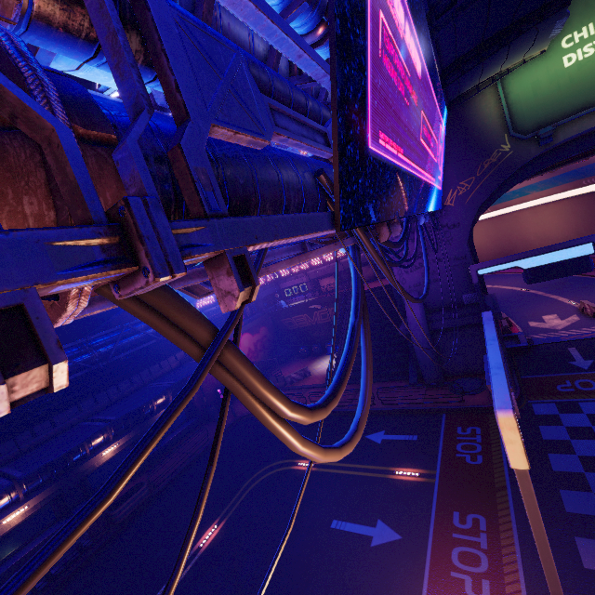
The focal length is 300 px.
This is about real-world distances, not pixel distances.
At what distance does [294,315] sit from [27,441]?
2495 cm

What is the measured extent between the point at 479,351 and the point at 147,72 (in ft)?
70.3

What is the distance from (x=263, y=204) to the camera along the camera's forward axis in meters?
3.13

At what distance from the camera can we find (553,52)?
1377 cm

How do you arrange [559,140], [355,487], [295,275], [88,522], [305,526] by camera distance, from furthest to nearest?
[295,275] → [559,140] → [355,487] → [305,526] → [88,522]

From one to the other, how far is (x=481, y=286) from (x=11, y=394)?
23794 mm

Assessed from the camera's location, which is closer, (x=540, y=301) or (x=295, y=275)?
(x=540, y=301)

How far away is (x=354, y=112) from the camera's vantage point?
3197mm

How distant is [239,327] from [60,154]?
228 centimetres

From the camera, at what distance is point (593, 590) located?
789 centimetres

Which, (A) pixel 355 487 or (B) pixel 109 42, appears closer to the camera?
(B) pixel 109 42

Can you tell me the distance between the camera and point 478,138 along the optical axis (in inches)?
646

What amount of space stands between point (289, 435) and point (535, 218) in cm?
4570

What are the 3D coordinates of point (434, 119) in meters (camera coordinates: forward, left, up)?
(9.66, -4.45, 5.78)

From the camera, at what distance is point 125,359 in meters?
22.7

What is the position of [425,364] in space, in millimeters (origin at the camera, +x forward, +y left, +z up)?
(19391, -8332, -4393)

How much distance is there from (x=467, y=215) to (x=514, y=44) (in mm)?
8031

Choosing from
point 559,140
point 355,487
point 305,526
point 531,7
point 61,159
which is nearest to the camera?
point 61,159

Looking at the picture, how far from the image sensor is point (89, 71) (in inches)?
133

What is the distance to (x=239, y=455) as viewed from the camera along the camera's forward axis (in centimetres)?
1998

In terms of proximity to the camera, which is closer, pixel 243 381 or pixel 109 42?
pixel 109 42

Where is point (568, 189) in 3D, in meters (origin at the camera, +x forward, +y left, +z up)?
(30.67, -27.94, 11.17)

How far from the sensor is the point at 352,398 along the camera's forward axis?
21719mm
